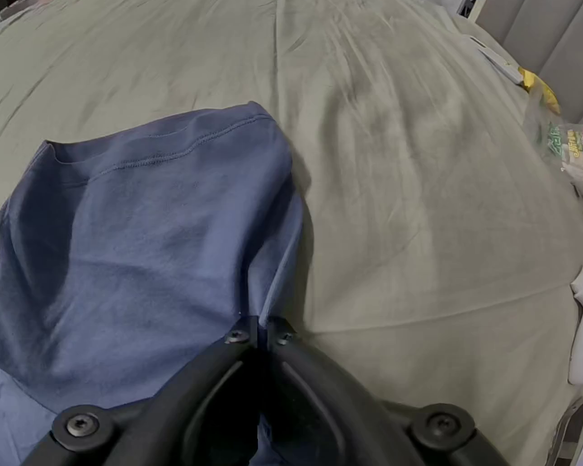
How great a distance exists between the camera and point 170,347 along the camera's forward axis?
0.312ft

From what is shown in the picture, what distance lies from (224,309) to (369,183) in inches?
4.28

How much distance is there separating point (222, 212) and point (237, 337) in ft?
0.200

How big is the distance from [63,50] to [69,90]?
12.6 centimetres

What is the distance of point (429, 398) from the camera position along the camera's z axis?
108mm

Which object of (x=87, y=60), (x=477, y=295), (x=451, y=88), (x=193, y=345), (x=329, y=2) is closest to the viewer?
(x=193, y=345)

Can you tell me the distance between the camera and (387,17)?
29.8 centimetres

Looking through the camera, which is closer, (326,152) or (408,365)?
(408,365)

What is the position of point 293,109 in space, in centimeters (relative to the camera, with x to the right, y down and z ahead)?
(0.3, -8.6, 16.5)

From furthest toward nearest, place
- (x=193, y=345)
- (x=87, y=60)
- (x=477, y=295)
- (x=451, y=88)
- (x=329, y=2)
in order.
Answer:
(x=329, y=2), (x=451, y=88), (x=87, y=60), (x=477, y=295), (x=193, y=345)

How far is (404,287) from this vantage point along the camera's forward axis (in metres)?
0.129

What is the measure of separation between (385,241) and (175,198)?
11.7 cm

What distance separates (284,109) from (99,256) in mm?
148

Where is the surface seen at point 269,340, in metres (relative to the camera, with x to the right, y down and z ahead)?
(-0.008, 0.040, 0.091)

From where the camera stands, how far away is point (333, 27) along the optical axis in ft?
0.782

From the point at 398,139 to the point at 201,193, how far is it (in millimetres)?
142

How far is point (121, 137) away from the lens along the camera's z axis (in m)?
0.131

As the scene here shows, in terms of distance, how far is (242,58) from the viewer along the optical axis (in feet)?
0.599

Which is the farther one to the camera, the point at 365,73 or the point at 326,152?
the point at 365,73

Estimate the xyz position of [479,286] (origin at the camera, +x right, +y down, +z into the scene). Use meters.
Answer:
(0.122, 0.037, 0.137)

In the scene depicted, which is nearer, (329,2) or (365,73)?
(365,73)

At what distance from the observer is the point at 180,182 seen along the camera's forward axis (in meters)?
0.129

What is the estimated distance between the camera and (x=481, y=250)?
0.485 ft
